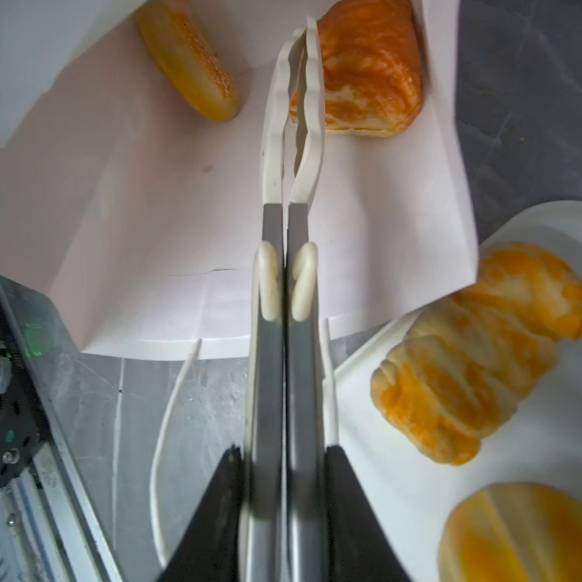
(1) The brown triangular pastry near <364, 73>: which way does the rounder bun near <530, 533> have to move to get there, right or left?
Solution: left
(2) Taking the seeded bagel near <189, 63> as the fixed target, in which direction, right or left, must the ridged loaf near <468, 357> travel within the frame?
Solution: left
(3) Suppose the seeded bagel near <189, 63> doesn't move. Would the rounder bun near <530, 533> have to travel farther from the camera or closer to the camera to reach it?
Solution: farther
(4) To get the ridged loaf near <468, 357> to the seeded bagel near <189, 63>, which way does it have to go in the frame: down or up?
Solution: up
(5) As seen in the frame, should the ridged loaf near <468, 357> be carried up or down to reach the rounder bun near <530, 533>?
Solution: down
(6) Regarding the picture, is the brown triangular pastry near <364, 73> down or up from the ridged loaf near <468, 357>?
Solution: up
(7) With respect to the camera, is the ridged loaf near <468, 357> moved farther or closer when it's brought to the seeded bagel near <189, 63>?
Solution: farther
